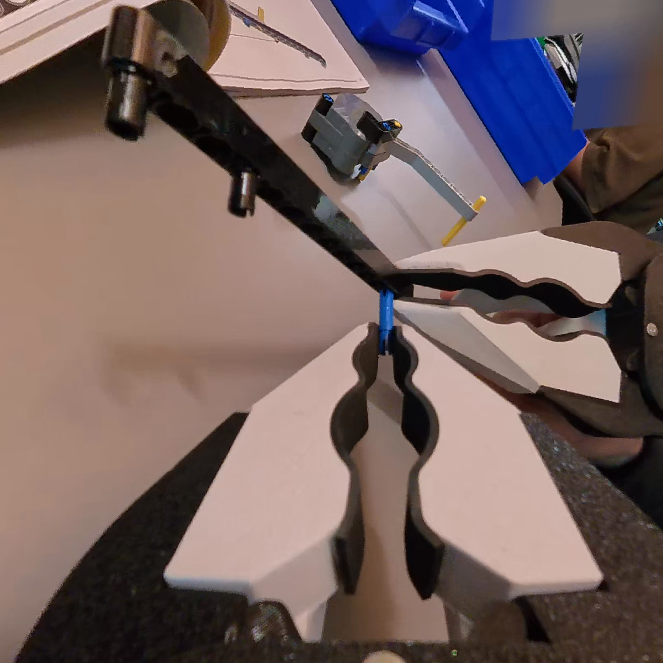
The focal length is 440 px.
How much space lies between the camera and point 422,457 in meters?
0.090

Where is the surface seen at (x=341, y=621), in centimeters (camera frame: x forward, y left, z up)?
(13.5, -0.4, -9.4)

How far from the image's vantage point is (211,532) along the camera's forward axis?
0.071 m

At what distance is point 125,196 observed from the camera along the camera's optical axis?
164mm

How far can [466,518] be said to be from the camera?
68 millimetres

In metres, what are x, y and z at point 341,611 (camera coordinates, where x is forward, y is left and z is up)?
(0.137, -0.004, -0.092)

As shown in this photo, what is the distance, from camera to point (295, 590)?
6.4 cm

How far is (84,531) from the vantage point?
0.353 feet

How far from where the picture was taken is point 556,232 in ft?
0.565

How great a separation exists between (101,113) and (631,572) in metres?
0.201

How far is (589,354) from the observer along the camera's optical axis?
16.4 centimetres

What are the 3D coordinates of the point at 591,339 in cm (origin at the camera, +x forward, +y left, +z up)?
(16.6, -10.5, -0.4)

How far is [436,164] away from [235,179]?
1.158ft

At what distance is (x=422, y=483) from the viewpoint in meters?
0.075
